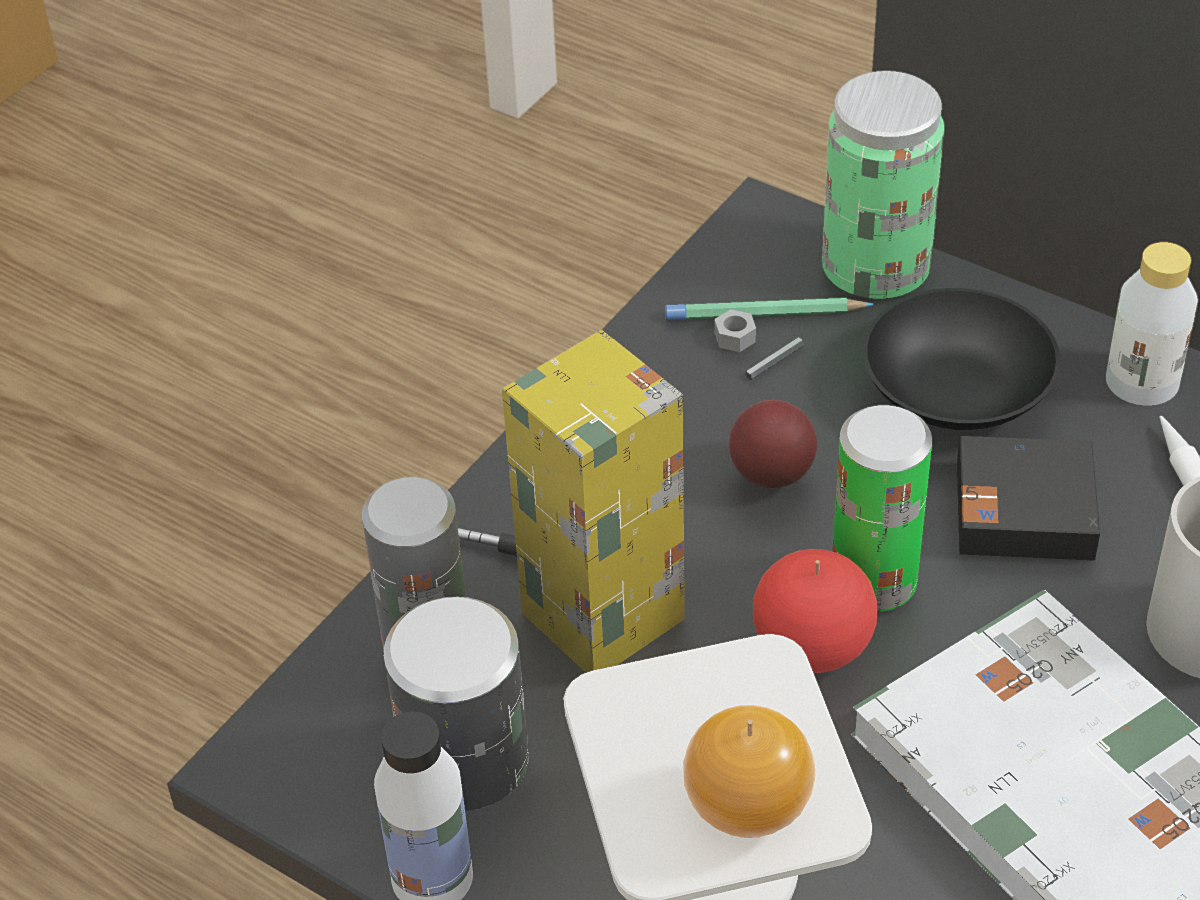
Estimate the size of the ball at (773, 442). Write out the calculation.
Real span: about 5.5 cm
Edges: (773, 400), (773, 487)
Span in pixels = 487 - 400 = 87 px
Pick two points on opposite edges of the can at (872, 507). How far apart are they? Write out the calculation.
Real span: about 5.2 cm
Edges: (835, 504), (924, 513)
Span in pixels = sqrt((924 - 835)^2 + (513 - 504)^2) = 89 px
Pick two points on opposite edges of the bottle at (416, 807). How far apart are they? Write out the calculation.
Real span: about 4.5 cm
Edges: (379, 813), (463, 801)
Span in pixels = sqrt((463 - 379)^2 + (813 - 801)^2) = 85 px
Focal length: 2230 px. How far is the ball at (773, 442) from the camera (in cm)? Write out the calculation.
Distance from the camera = focal length * real span / span in pixels = 2230 * 5.5 / 87 = 141.0 cm
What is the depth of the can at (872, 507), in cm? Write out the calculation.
Distance from the camera = focal length * real span / span in pixels = 2230 * 5.2 / 89 = 130.3 cm
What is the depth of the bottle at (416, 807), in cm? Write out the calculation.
Distance from the camera = focal length * real span / span in pixels = 2230 * 4.5 / 85 = 118.1 cm
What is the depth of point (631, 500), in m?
1.25
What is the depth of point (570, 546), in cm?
126.6
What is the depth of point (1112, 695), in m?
1.28
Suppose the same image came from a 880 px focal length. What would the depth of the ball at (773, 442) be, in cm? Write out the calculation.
Distance from the camera = focal length * real span / span in pixels = 880 * 5.5 / 87 = 55.6 cm
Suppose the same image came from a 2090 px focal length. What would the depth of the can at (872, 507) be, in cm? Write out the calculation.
Distance from the camera = focal length * real span / span in pixels = 2090 * 5.2 / 89 = 122.1 cm
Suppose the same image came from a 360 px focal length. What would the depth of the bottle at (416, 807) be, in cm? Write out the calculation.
Distance from the camera = focal length * real span / span in pixels = 360 * 4.5 / 85 = 19.1 cm
